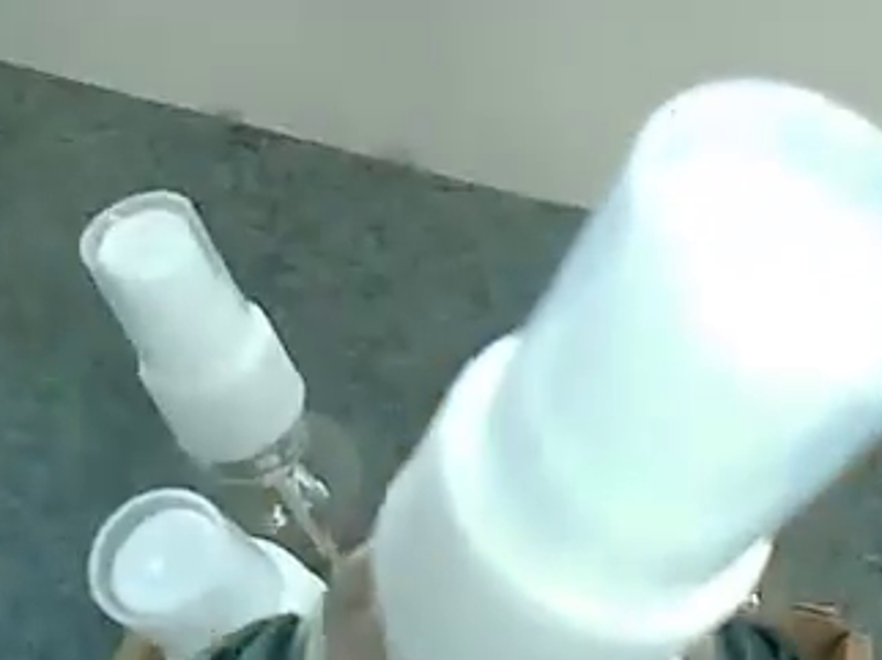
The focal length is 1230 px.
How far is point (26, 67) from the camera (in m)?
0.439
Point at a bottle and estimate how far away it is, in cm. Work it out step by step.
Location: (278, 464)
Edges: (169, 423), (283, 347)
Size in pixels = sqrt((283 - 169)^2 + (423 - 347)^2) = 137 px
Real size: about 2.2 cm
Distance from the camera = focal length * real size / size in pixels = 1230 * 2.2 / 137 = 19.8 cm
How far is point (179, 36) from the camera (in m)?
0.410
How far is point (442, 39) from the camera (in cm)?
37.9
